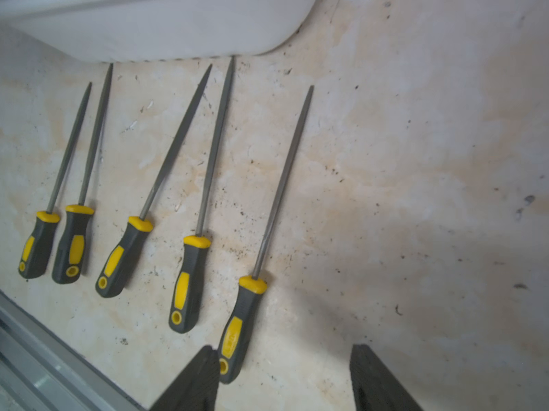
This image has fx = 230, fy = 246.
sensor-to-point at (474, 133) distance (metres): 0.104
distance camera to the point at (154, 207) (metres): 0.177
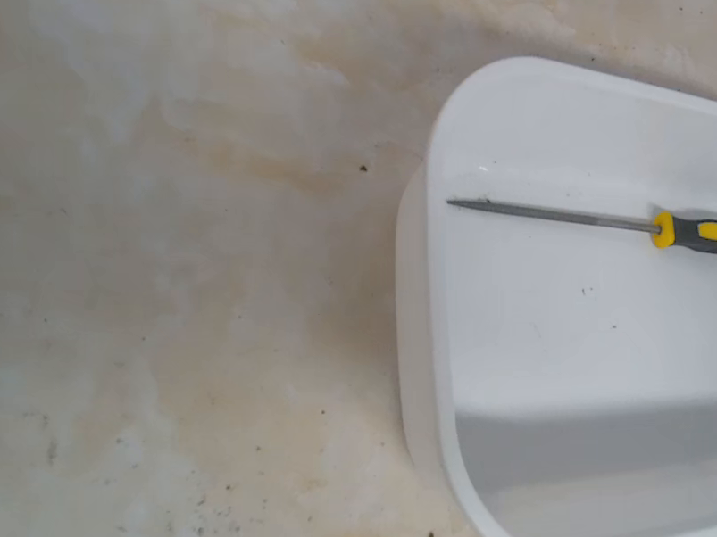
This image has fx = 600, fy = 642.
sensor-to-point at (329, 225) distance (metres): 0.239
distance camera to the point at (354, 489) (metres): 0.227
